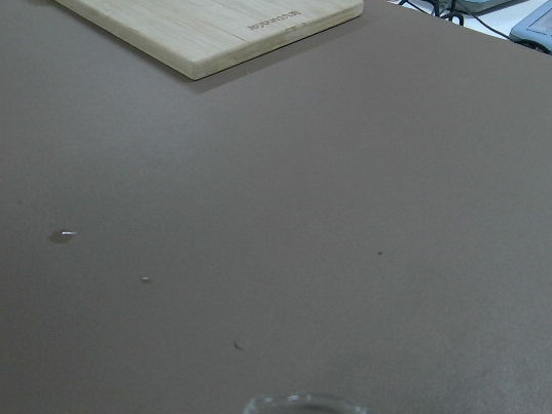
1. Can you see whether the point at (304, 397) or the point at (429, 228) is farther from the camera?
The point at (429, 228).
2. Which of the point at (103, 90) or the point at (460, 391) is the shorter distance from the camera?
The point at (460, 391).
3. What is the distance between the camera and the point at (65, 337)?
21.6 cm.
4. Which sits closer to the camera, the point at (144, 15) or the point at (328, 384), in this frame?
The point at (328, 384).
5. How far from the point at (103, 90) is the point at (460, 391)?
32.9 cm.
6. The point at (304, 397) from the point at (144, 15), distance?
39.8 cm.
